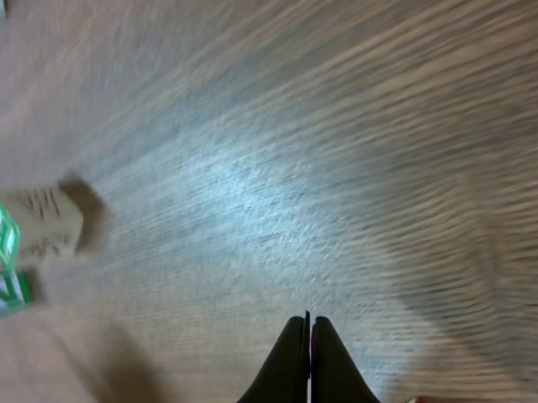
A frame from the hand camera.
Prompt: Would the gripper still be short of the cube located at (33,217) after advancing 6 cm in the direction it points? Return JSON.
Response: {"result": true}

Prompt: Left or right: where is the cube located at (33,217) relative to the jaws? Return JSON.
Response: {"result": "left"}

